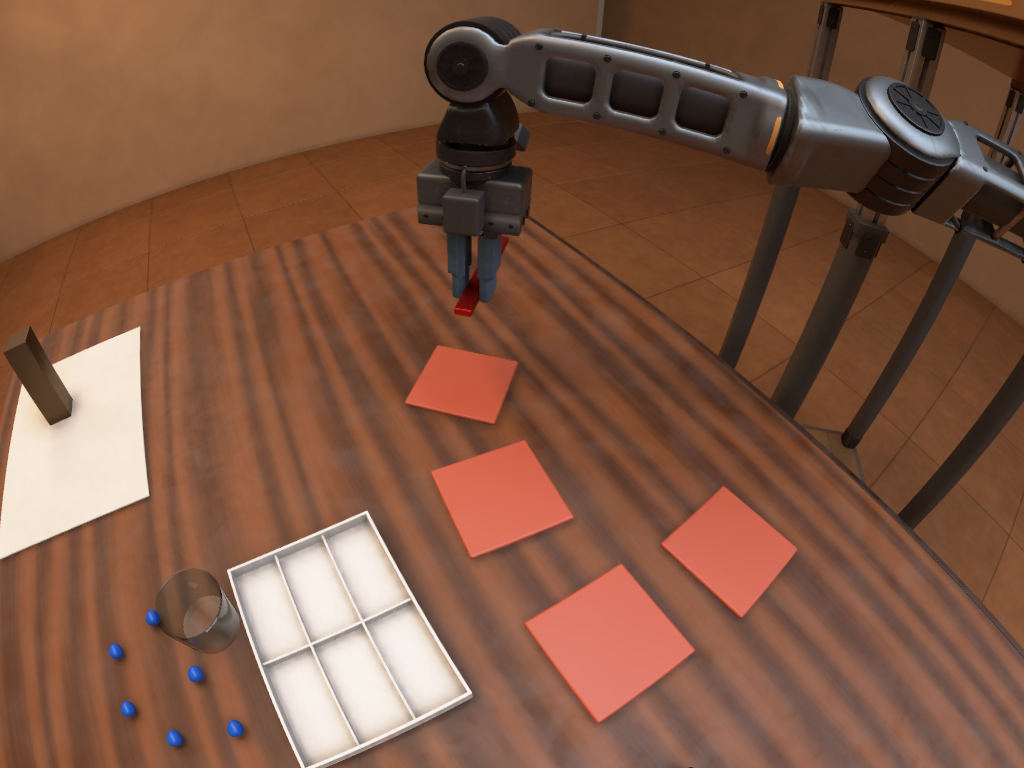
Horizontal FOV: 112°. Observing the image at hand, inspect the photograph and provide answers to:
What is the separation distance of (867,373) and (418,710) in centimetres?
225.4

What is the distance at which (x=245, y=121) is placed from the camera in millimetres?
3101

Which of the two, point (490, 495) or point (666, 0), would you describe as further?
point (666, 0)

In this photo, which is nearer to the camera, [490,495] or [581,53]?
[581,53]

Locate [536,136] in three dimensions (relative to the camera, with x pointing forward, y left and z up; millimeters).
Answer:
(3799, -193, 1947)

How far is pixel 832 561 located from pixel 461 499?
1.305ft

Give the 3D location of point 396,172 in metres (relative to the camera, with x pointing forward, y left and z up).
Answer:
(3.139, 0.747, 1.368)

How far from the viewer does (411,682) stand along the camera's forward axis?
0.372m

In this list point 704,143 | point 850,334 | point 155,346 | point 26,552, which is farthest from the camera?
point 850,334

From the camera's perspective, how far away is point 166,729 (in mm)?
309

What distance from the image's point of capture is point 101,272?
2.277 metres

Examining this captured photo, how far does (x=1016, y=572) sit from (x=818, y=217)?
2700mm

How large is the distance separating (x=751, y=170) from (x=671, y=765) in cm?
429.8

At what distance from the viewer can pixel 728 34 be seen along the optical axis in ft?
11.719

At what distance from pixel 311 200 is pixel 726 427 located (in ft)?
9.501

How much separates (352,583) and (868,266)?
0.787 meters

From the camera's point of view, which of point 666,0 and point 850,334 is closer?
point 850,334

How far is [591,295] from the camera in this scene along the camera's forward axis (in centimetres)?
78.1

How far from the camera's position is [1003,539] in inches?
49.98

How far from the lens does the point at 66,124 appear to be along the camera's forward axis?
228.9 centimetres

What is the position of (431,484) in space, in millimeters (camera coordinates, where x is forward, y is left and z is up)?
(522, 82, -102)

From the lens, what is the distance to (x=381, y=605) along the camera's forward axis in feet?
1.380

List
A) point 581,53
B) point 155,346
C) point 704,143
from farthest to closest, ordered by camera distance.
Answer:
point 155,346 → point 704,143 → point 581,53
